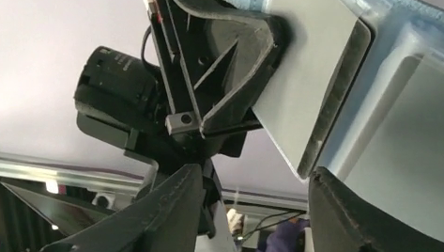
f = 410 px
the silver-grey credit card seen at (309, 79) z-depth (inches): 6.6
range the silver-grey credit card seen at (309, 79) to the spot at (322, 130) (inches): 0.9
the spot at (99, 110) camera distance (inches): 12.5
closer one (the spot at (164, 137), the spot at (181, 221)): spot at (181, 221)
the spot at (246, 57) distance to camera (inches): 7.6
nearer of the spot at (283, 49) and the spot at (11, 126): spot at (283, 49)
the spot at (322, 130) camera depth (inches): 6.6
